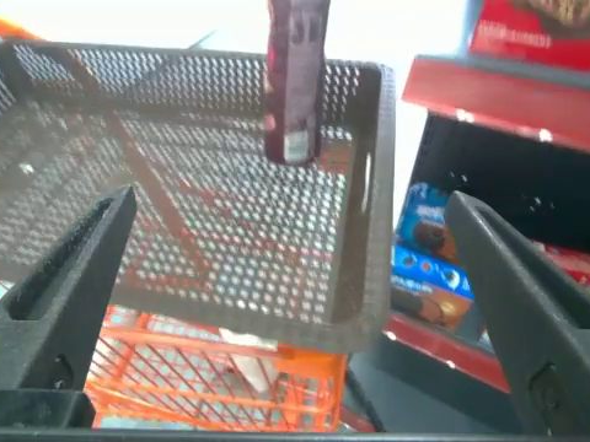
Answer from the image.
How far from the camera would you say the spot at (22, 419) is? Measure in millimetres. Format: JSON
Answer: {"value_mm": 58}
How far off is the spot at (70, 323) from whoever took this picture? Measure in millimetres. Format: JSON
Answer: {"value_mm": 78}
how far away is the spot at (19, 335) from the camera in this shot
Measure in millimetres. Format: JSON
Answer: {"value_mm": 68}
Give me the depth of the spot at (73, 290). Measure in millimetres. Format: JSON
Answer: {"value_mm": 80}
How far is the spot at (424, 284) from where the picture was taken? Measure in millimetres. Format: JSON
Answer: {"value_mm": 501}
